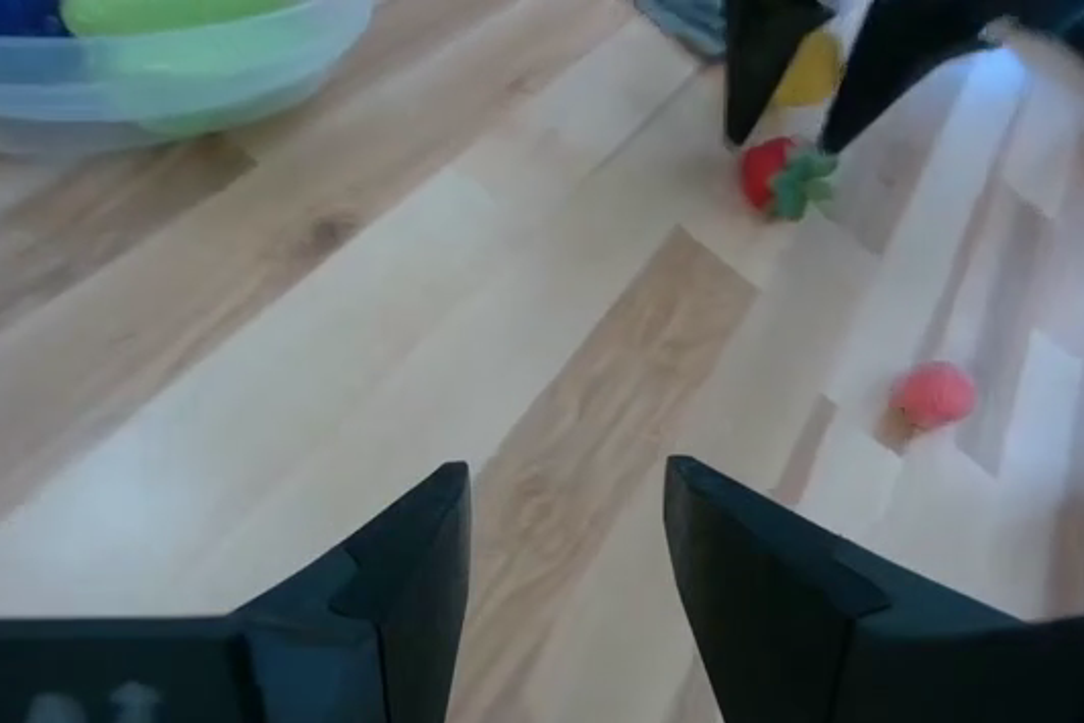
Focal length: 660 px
Q: 1.3 cm wide hole, the pink toy ball pass or not
(yes/no)
A: no
Q: Could you estimate how far the pink toy ball is from the camera? Report lengths in centimetres. Leave out the unit.
A: 27.3
